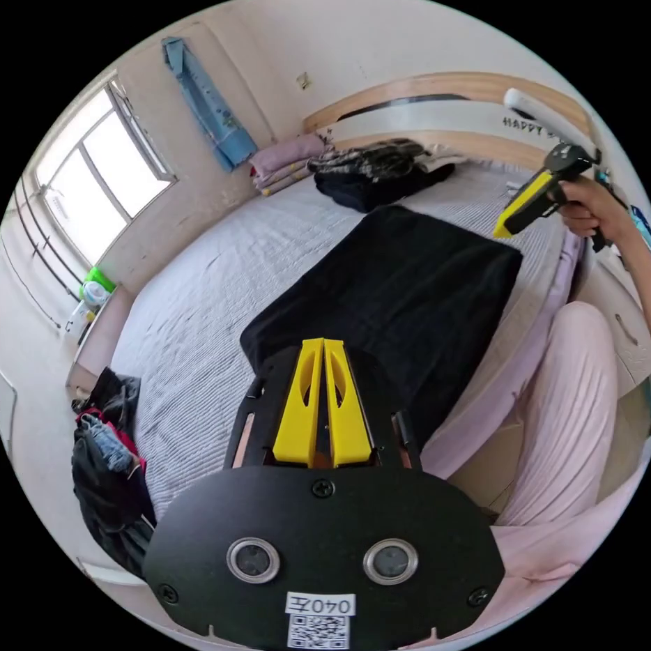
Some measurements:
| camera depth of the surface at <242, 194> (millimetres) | 1921 |
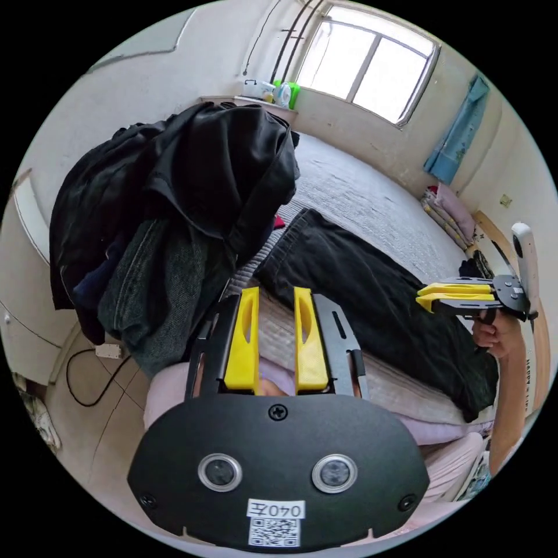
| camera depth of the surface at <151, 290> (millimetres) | 156 |
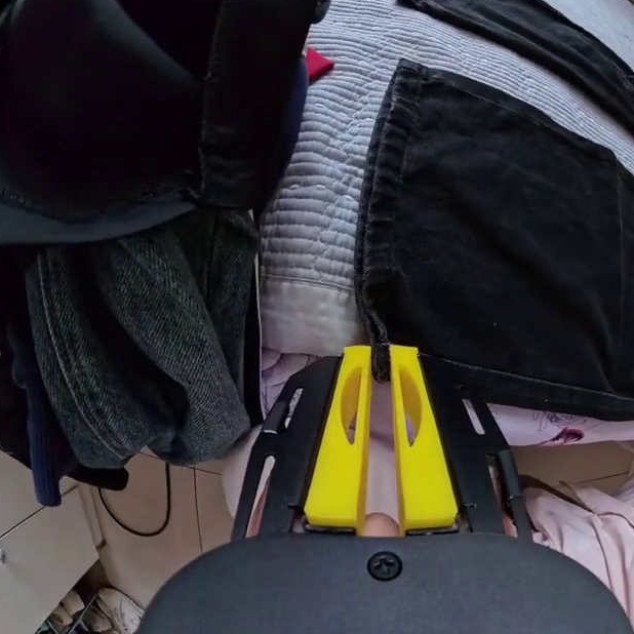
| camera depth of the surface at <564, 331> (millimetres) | 190 |
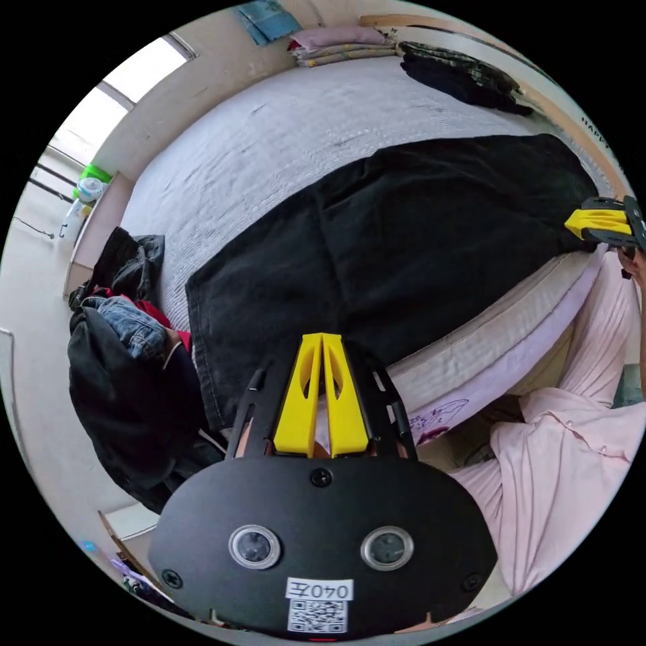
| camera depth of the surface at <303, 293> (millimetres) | 259 |
